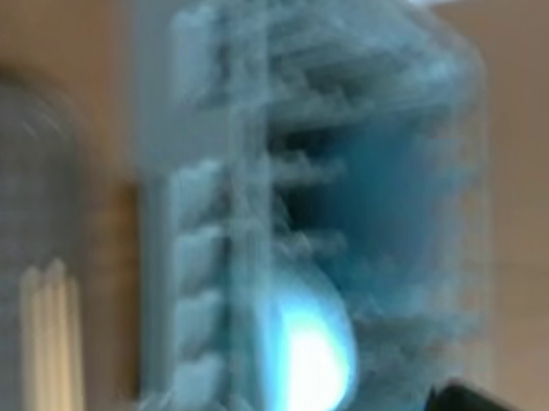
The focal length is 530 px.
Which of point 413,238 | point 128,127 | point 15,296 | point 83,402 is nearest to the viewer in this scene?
point 15,296

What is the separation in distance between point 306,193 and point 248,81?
14.9cm

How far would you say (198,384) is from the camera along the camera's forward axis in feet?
1.059

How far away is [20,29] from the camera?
289mm

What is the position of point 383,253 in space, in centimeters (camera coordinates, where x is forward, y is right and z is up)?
(47.7, 9.0, -4.2)

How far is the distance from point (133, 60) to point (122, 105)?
31 mm

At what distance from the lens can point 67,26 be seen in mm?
318

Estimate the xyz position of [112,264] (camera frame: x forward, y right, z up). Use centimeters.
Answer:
(33.8, -10.8, -3.9)

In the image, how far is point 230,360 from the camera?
31.0 cm

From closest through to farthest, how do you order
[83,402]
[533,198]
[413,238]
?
[83,402], [413,238], [533,198]

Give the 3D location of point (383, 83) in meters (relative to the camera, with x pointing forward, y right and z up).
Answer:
(0.540, 0.101, 0.118)

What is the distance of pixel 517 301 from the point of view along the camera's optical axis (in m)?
0.859

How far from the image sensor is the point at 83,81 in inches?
12.83

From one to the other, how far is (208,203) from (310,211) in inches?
5.32

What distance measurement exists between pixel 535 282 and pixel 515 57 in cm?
33.3

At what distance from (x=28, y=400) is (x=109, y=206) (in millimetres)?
130

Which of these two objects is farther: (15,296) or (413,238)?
(413,238)

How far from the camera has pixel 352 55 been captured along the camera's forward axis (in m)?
0.490

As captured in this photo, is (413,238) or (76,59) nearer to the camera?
(76,59)

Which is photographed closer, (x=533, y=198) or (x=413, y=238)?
(x=413, y=238)

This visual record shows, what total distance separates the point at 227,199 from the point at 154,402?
140 millimetres

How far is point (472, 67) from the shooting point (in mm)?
882

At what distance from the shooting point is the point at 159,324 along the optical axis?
0.329 meters
